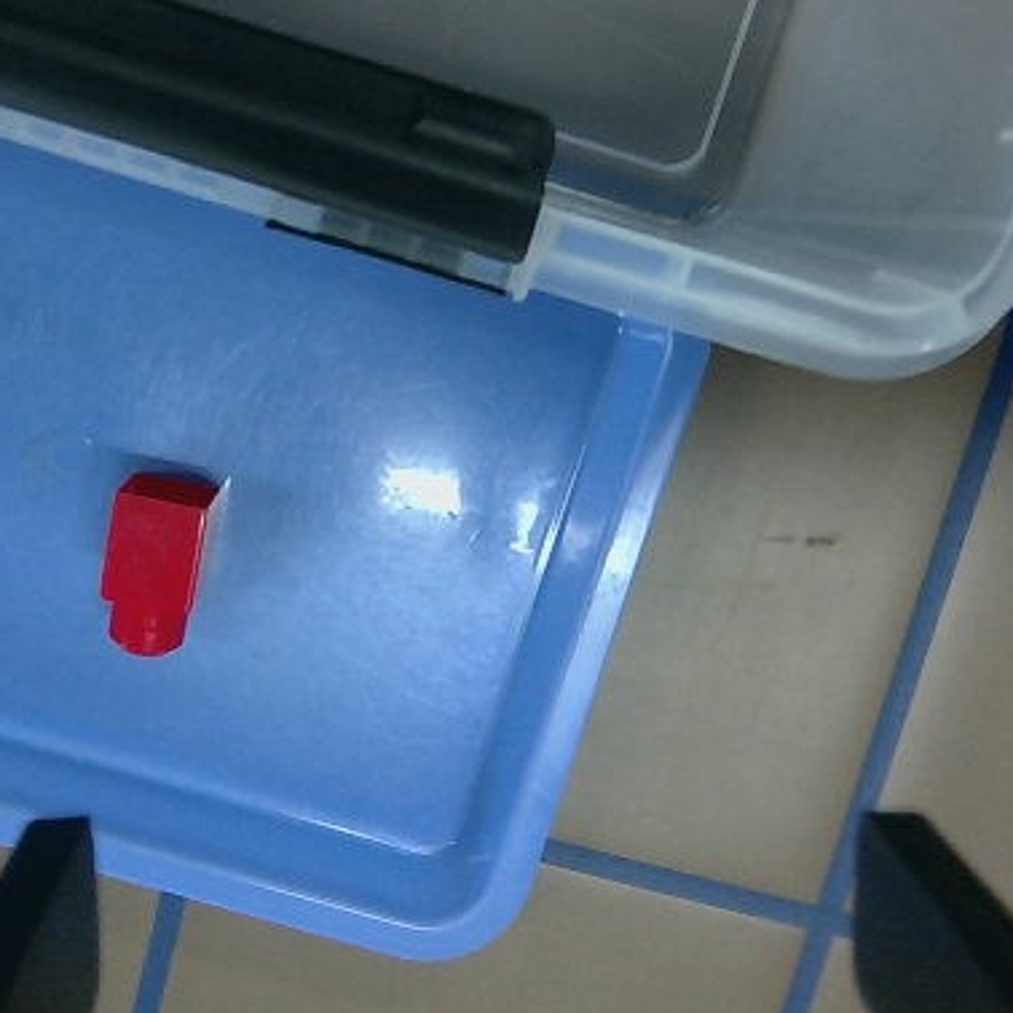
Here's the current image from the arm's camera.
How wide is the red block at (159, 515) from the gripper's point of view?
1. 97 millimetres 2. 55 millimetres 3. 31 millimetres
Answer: 3.
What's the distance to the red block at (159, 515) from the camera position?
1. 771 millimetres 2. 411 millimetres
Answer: 2.
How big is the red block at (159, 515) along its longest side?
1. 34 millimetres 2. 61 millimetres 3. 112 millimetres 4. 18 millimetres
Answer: 2.
